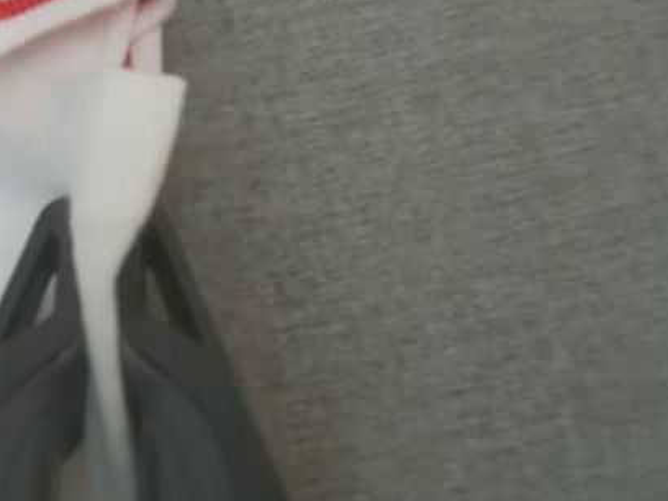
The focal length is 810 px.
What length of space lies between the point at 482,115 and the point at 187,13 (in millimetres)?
47

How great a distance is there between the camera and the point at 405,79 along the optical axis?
12.6 cm

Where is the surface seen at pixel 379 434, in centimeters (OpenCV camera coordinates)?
(0.5, 2.3, 11.1)

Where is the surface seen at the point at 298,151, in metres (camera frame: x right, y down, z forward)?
(-0.005, -0.014, 0.120)

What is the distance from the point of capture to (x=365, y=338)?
0.114 m

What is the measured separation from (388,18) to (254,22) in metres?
0.021

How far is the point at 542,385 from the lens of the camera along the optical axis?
0.117 m

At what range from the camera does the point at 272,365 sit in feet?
0.363

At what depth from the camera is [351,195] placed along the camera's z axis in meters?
0.119

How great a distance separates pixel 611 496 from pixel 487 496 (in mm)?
15

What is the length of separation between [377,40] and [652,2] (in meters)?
0.045

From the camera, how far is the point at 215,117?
0.389 ft

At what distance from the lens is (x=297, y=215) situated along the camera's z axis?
0.383 ft

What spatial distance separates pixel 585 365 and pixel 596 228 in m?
0.019

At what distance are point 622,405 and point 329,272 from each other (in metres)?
0.040

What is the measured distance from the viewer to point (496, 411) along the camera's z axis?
0.115 metres

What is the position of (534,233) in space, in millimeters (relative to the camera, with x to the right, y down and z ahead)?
(27, -3, 123)

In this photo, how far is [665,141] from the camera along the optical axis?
0.131 m
